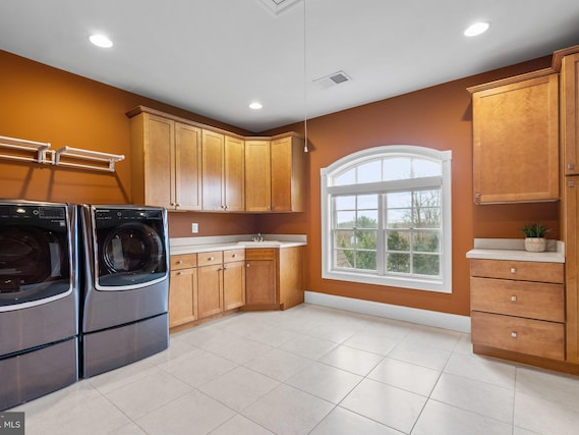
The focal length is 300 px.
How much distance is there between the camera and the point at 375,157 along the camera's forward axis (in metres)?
3.97

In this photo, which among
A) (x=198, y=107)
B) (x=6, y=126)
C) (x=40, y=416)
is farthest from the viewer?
(x=198, y=107)

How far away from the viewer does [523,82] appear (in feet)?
8.95

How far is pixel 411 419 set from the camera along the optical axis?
189cm

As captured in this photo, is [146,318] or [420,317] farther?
[420,317]

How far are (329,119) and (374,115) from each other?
680mm

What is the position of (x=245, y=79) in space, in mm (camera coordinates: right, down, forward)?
(-480, -1496, 3267)

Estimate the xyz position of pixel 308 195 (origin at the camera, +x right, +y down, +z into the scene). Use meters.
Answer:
(0.29, -0.34, 4.55)

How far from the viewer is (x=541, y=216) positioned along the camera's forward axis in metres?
2.90

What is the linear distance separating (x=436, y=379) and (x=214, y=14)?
3236 millimetres

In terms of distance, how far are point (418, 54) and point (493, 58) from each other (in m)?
0.74

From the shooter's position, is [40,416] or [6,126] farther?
[6,126]

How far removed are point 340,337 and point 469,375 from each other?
117cm

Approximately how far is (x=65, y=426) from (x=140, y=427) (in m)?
0.46

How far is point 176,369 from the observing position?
2.51 m

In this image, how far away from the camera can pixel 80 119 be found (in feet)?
9.78

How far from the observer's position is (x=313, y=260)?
447cm

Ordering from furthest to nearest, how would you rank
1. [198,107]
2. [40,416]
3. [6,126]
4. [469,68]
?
[198,107], [469,68], [6,126], [40,416]

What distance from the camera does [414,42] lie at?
264 centimetres

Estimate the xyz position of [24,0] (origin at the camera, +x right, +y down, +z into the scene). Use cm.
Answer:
(-181, -148, 200)

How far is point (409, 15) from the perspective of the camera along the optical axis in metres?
2.30

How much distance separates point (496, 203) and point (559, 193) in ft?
1.48

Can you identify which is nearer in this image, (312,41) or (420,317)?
(312,41)
